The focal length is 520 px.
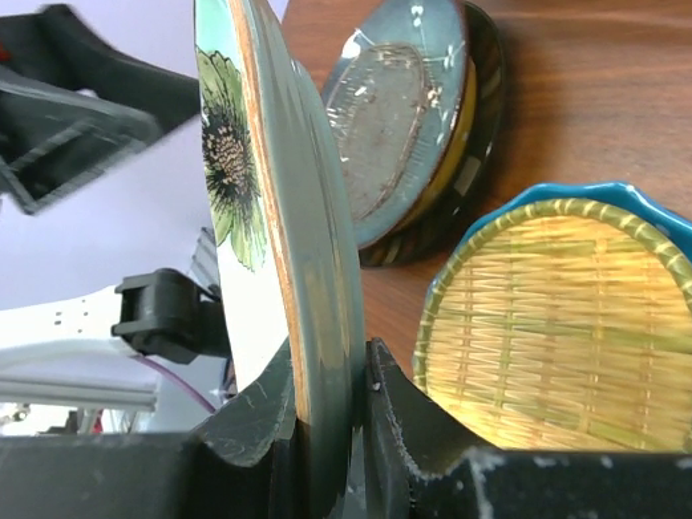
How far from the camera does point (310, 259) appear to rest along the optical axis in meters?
0.10

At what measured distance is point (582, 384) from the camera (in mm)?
262

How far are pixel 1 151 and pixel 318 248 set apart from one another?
233 millimetres

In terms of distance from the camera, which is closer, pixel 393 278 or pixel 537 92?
pixel 537 92

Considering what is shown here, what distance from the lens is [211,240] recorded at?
2.658 ft

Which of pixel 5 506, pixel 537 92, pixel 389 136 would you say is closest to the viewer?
pixel 5 506

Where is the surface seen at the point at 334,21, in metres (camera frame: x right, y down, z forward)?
(-0.014, -0.285, 0.637)

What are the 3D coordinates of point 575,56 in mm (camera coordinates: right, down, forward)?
(146, -129, 336)

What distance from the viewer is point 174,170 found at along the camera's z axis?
796 millimetres

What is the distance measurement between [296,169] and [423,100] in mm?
299

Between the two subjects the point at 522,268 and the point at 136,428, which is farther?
the point at 136,428

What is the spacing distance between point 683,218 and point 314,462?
22.0cm

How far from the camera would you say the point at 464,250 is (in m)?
0.33

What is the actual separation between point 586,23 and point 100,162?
303 millimetres

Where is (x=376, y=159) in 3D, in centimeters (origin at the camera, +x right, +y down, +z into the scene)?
(2.4, -7.8, 41.3)

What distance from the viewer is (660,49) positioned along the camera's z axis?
11.45 inches

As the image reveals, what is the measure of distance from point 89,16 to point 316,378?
0.75 m

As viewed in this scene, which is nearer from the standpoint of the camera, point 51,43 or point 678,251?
point 678,251

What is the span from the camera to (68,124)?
0.26 meters

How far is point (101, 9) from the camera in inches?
27.13

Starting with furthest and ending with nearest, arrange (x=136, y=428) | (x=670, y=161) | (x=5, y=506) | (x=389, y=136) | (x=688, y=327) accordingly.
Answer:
1. (x=136, y=428)
2. (x=389, y=136)
3. (x=670, y=161)
4. (x=688, y=327)
5. (x=5, y=506)

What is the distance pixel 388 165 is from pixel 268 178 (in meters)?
0.31

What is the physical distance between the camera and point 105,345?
522mm
